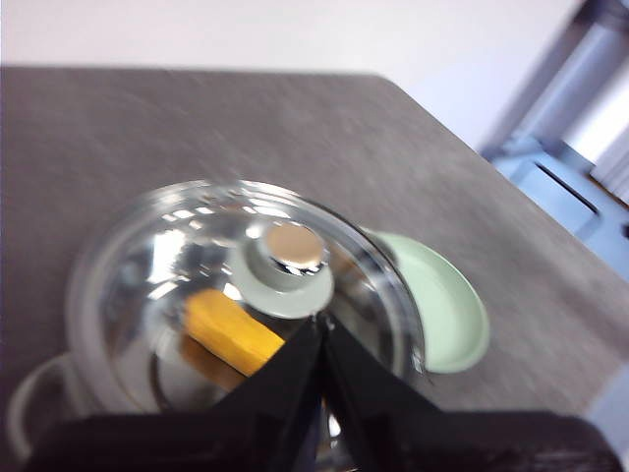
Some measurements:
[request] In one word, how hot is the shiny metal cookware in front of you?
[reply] Unknown
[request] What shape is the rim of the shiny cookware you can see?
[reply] The rim is round.
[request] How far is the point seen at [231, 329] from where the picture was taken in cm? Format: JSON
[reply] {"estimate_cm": 30.6}
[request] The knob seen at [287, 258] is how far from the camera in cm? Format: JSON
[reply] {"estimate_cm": 26.0}
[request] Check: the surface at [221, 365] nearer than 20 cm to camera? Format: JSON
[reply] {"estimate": false}
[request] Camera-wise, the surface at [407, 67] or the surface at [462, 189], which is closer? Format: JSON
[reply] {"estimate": "surface at [462, 189]"}
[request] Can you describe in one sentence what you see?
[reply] A black gripper is over a shiny round piece of cookware with a knob and something yellow-orange, with a pale green dish beside it on a dark tabletop.
